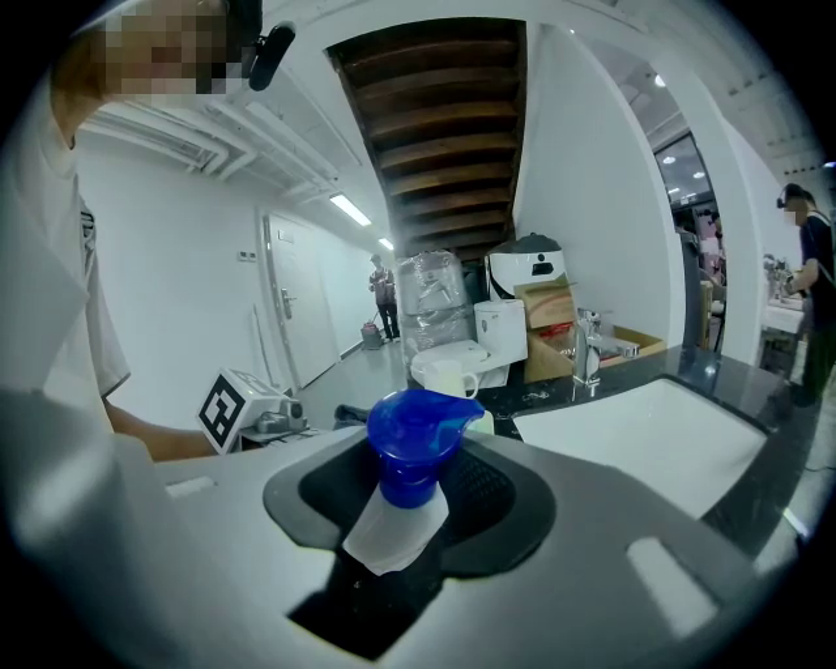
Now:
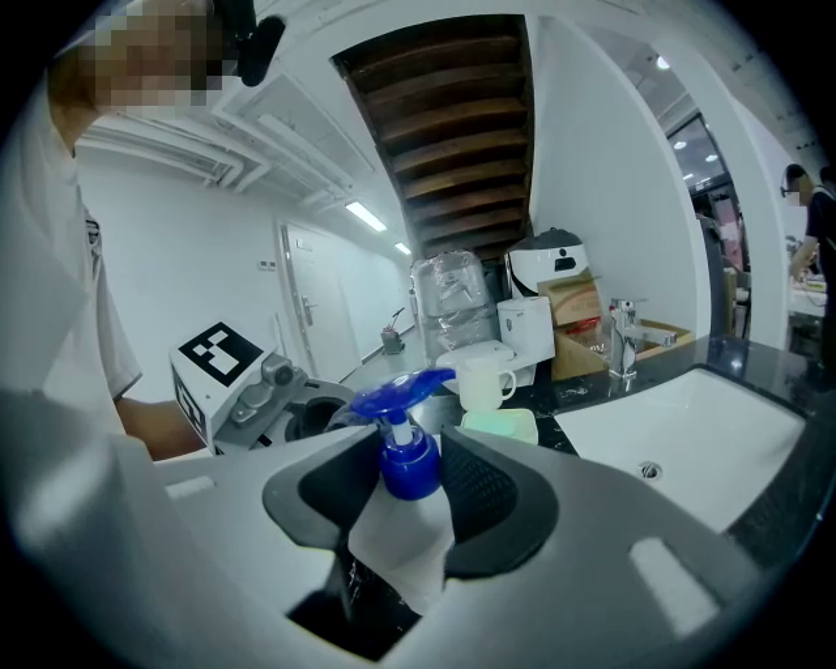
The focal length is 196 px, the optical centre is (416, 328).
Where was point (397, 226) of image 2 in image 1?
[381, 222]
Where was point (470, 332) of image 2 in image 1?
[447, 331]
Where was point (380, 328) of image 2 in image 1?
[361, 324]
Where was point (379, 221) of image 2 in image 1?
[363, 215]
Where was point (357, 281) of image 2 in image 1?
[338, 275]
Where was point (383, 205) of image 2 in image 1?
[368, 200]
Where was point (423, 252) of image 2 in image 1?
[406, 249]
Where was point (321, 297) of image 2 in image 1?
[301, 290]
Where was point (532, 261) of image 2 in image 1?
[510, 265]
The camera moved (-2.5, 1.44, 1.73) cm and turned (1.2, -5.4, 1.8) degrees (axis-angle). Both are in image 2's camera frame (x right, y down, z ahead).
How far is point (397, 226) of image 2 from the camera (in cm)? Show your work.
Same point in image 1: (381, 222)
Lens distortion: too large to triangulate
Depth ≈ 355.7 cm
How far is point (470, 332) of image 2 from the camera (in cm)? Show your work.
Same point in image 1: (447, 331)
Lens distortion: small
With the camera's turn undone = (447, 331) rotated by (-1.2, 5.4, -1.8) degrees = (466, 334)
Parallax in x = 466 − 470 = -4 px, too small to triangulate
Depth ≈ 132.3 cm
